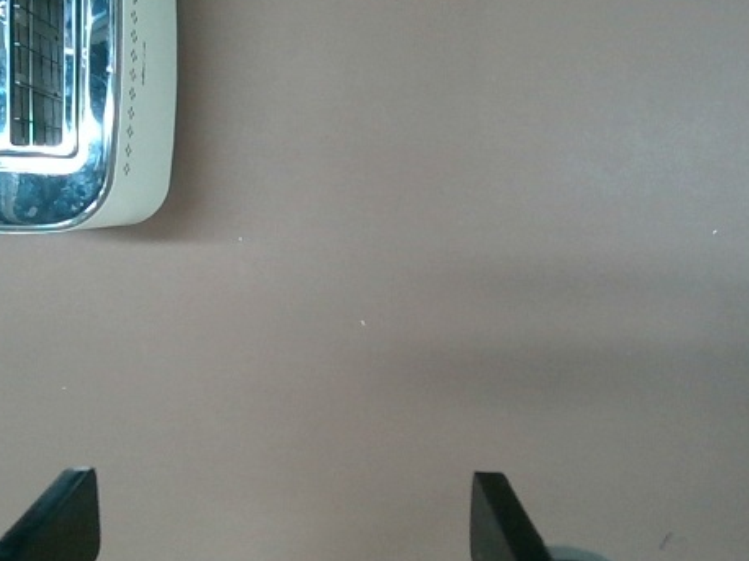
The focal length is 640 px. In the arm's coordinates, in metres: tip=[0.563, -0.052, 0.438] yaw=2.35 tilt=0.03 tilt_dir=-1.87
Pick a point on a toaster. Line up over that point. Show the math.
Toaster: pixel (33, 5)
Going straight down, the gripper lands at: (321, 308)
Gap right in the image ≈ -0.193 m
Gap up in the image ≈ 0.236 m
Image right, in the arm's axes = (cos(yaw), sin(yaw)) = (cos(2.35), sin(2.35)) = (-0.703, 0.711)
Image up, in the arm's axes = (-sin(yaw), cos(yaw)) = (-0.711, -0.703)
Move = gap right × image right + gap up × image up = -0.193 × (-0.703, 0.711) + 0.236 × (-0.711, -0.703) = (-0.032, -0.303) m
Target = tip + move = (0.563, -0.052) + (-0.032, -0.303) = (0.531, -0.355) m
Length of the move = √((-0.032)² + (-0.303)²) = 0.305 m
Lined up to begin with (within 0.02 m)? 0.305 ≥ 0.02, so no
